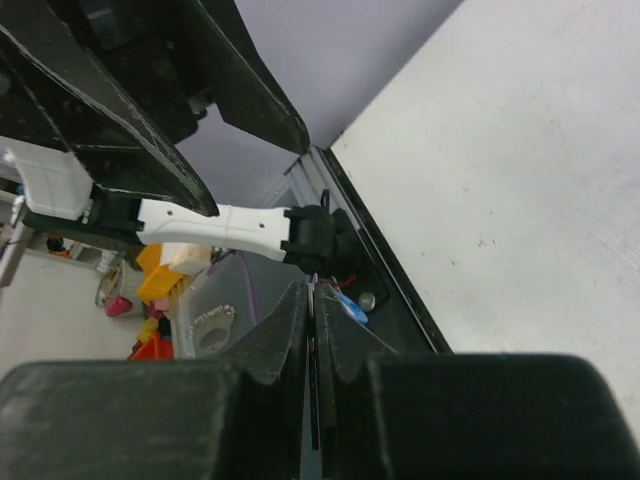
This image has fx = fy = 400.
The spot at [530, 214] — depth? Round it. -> 19 in.
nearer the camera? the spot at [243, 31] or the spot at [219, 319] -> The spot at [243, 31].
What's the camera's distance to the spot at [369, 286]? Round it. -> 24 in.
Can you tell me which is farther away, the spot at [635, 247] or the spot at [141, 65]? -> The spot at [635, 247].
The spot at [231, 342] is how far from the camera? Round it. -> 32 in.
